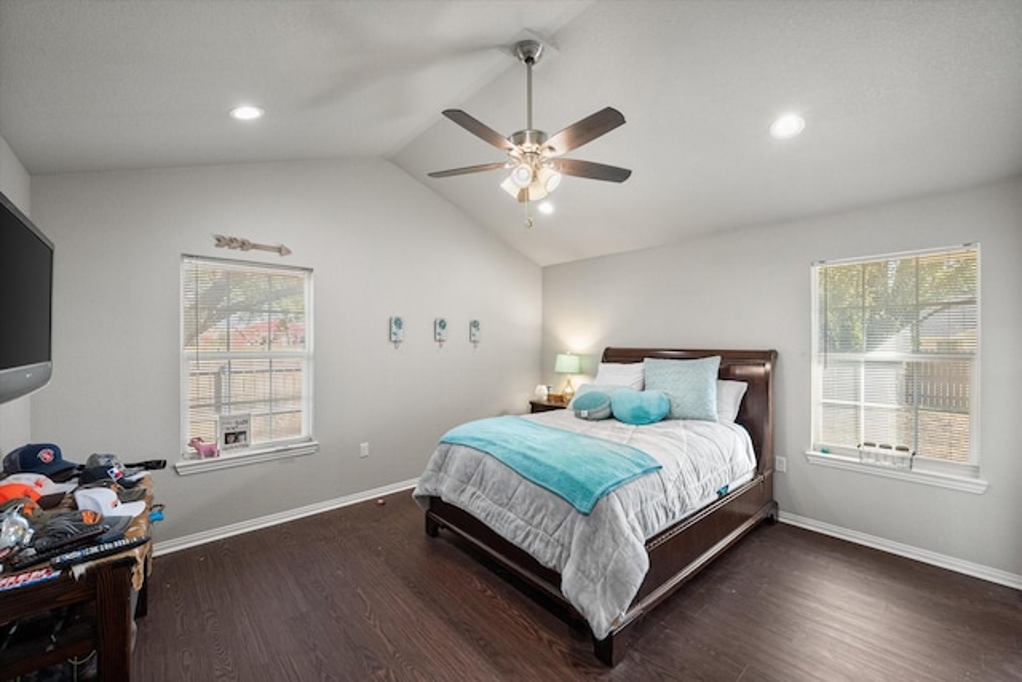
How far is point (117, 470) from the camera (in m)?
2.029
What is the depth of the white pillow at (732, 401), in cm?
343.0
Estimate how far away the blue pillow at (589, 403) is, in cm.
348.4
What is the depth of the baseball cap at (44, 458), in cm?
191.7
